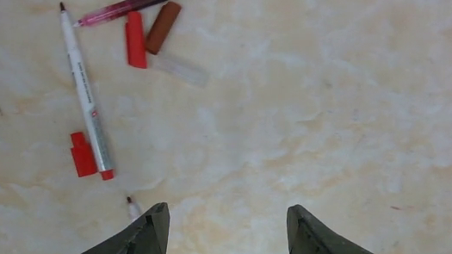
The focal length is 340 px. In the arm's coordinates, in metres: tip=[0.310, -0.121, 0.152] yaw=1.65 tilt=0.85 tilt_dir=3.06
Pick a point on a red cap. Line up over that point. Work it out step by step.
Red cap: at (133, 26)
Going straight down, the gripper lands at: (203, 188)
Error right in the image ≈ -0.052 m
Error up in the image ≈ 0.125 m
Image right, in the arm's axes = (cos(yaw), sin(yaw)) = (cos(1.65), sin(1.65)) = (-0.079, 0.997)
Image up, in the arm's axes = (-sin(yaw), cos(yaw)) = (-0.997, -0.079)
Move = error right × image right + error up × image up = -0.052 × (-0.079, 0.997) + 0.125 × (-0.997, -0.079) = (-0.121, -0.062) m
Goal = tip + move = (0.310, -0.121) + (-0.121, -0.062) = (0.189, -0.183) m
Length of the move = √((-0.121)² + (-0.062)²) = 0.136 m
Lined up to begin with (within 0.02 m)? 0.136 ≥ 0.02, so no
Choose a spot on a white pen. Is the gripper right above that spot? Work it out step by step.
White pen: at (105, 166)
Going straight down, the gripper lands at: (203, 188)
Error right in the image ≈ -0.077 m
Error up in the image ≈ 0.019 m
Image right, in the arm's axes = (cos(yaw), sin(yaw)) = (cos(1.65), sin(1.65)) = (-0.079, 0.997)
Image up, in the arm's axes = (-sin(yaw), cos(yaw)) = (-0.997, -0.079)
Move = error right × image right + error up × image up = -0.077 × (-0.079, 0.997) + 0.019 × (-0.997, -0.079) = (-0.013, -0.078) m
Goal = tip + move = (0.310, -0.121) + (-0.013, -0.078) = (0.297, -0.199) m
Length of the move = √((-0.013)² + (-0.078)²) = 0.079 m
Lined up (within 0.02 m)? 0.079 ≥ 0.02, so no
